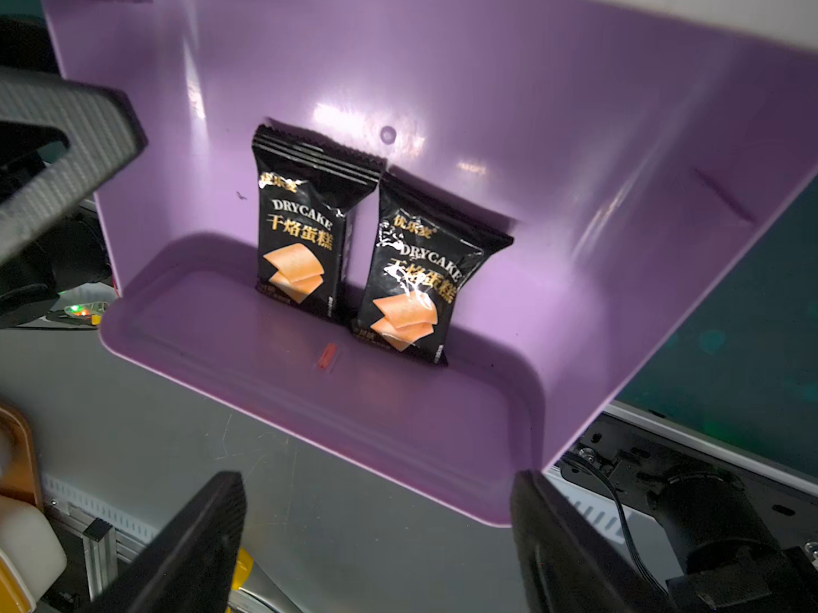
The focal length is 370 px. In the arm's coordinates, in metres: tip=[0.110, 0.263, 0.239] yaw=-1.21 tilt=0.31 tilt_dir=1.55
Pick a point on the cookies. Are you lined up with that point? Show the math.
Cookies: pixel (419, 284)
Spot straight below the gripper: (431, 315)
Gap right in the picture ≈ -0.008 m
Gap up in the picture ≈ 0.017 m
Picture right, in the arm's axes = (cos(yaw), sin(yaw)) = (cos(-1.21), sin(-1.21)) = (0.353, -0.936)
Picture up, in the arm's axes = (-sin(yaw), cos(yaw)) = (0.936, 0.353)
Move = gap right × picture right + gap up × picture up = -0.008 × (0.353, -0.936) + 0.017 × (0.936, 0.353) = (0.013, 0.013) m
New position = tip + move = (0.110, 0.263) + (0.013, 0.013) = (0.123, 0.276) m
Length of the move = √(0.013² + 0.013²) = 0.018 m
Lined up (within 0.02 m)? 0.018 < 0.02, so yes
